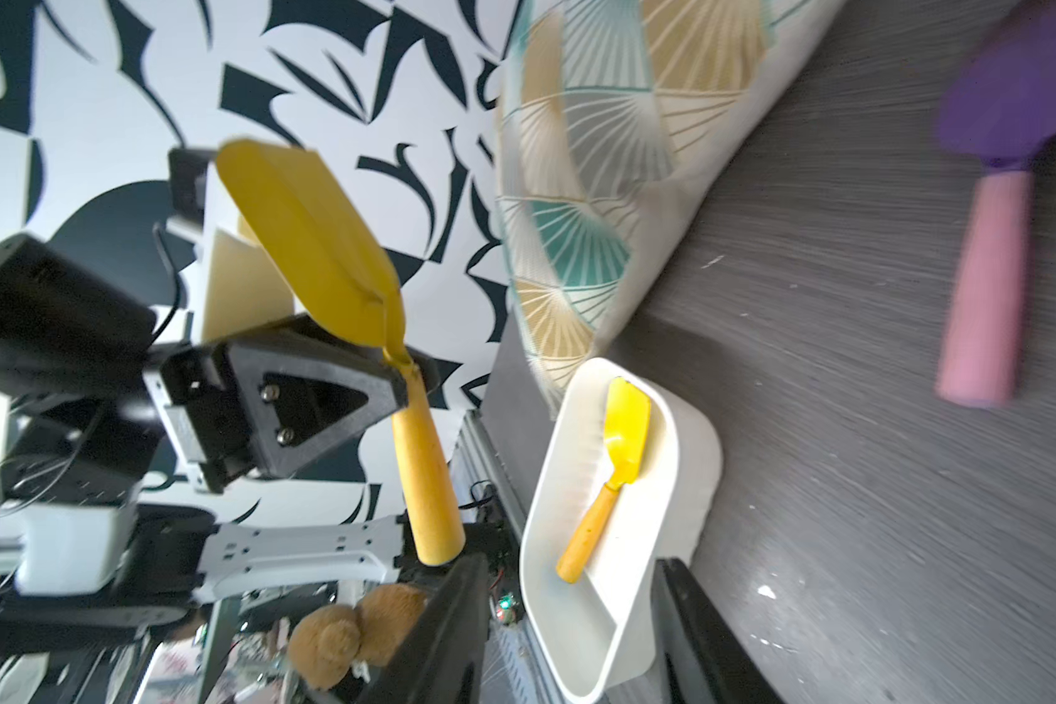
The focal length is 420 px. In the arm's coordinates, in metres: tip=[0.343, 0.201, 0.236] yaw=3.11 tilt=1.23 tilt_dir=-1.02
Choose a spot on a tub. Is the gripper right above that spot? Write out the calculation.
Tub: at (687, 453)
Spot straight below the gripper: (971, 564)
Error right in the picture ≈ -0.126 m
Error up in the picture ≈ 0.063 m
Picture right, in the arm's axes = (cos(yaw), sin(yaw)) = (cos(3.11), sin(3.11)) = (-1.000, 0.032)
Picture up, in the arm's axes = (-sin(yaw), cos(yaw)) = (-0.032, -1.000)
Move = error right * picture right + error up * picture up = -0.126 * (-1.000, 0.032) + 0.063 * (-0.032, -1.000) = (0.124, -0.067) m
Goal = tip + move = (0.343, 0.201) + (0.124, -0.067) = (0.467, 0.134) m
Length of the move = sqrt(0.124^2 + (-0.067)^2) = 0.141 m
Lined up (within 0.02 m)? 0.141 >= 0.02, so no
